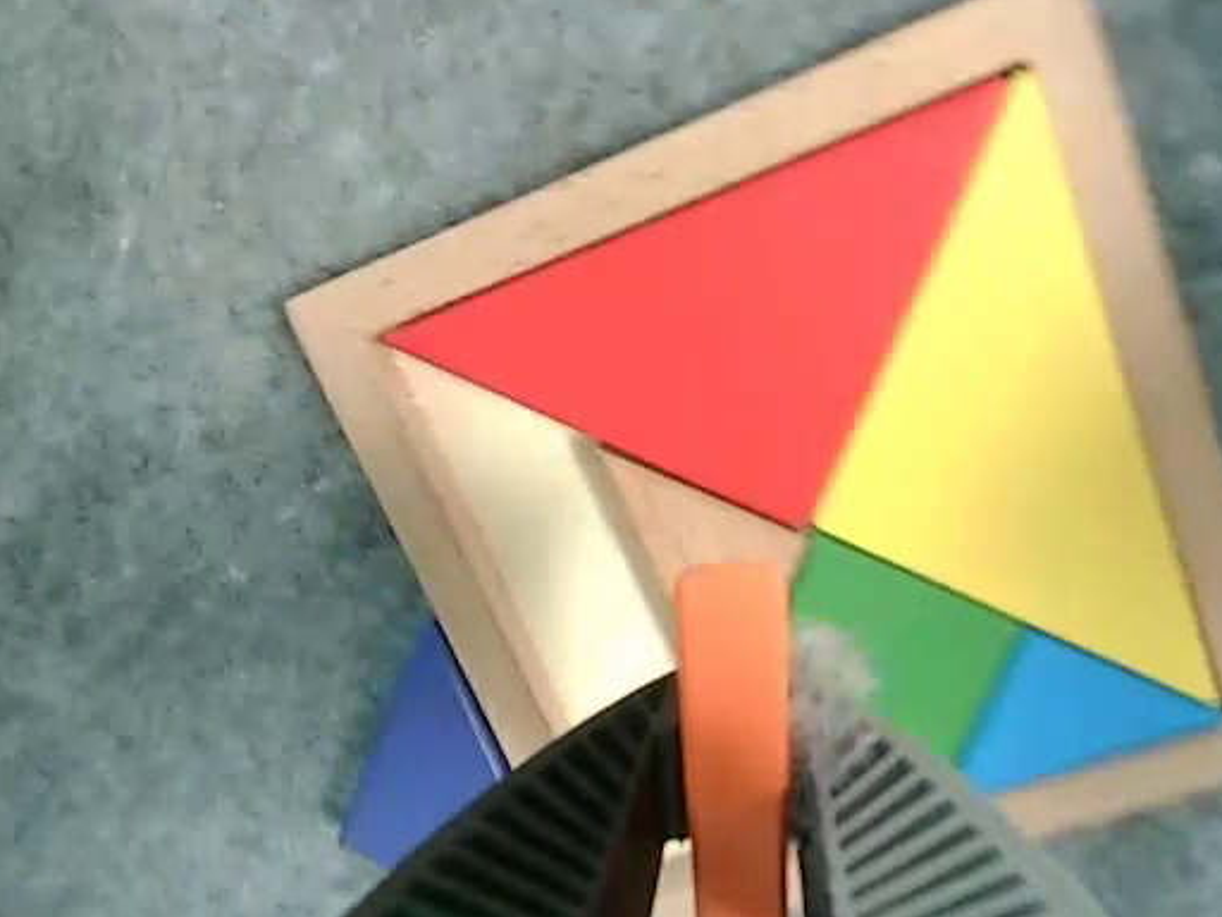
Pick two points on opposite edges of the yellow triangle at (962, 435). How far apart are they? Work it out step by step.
True span ≈ 4.5 cm
Edge pixels: (833, 474), (1128, 386)
Span in the image = √((1128 - 833)² + (474 - 386)²) = 308 px
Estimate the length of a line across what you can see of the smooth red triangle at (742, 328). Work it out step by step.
True span ≈ 4.7 cm
Edge pixels: (691, 206), (815, 503)
Span in the image = √((815 - 691)² + (503 - 206)²) = 322 px
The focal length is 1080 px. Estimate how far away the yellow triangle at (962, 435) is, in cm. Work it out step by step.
Distance from the camera = focal length · true span / span in the image = 1080 · 4.5 / 308 = 15.8 cm
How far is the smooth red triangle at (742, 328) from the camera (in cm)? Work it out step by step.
Distance from the camera = focal length · true span / span in the image = 1080 · 4.7 / 322 = 15.8 cm
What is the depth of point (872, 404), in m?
0.159
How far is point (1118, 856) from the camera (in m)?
0.186
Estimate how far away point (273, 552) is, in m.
0.183
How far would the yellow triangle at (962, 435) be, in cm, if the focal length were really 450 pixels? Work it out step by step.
Distance from the camera = focal length · true span / span in the image = 450 · 4.5 / 308 = 6.6 cm
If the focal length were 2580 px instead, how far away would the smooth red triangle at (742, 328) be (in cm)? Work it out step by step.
Distance from the camera = focal length · true span / span in the image = 2580 · 4.7 / 322 = 37.7 cm
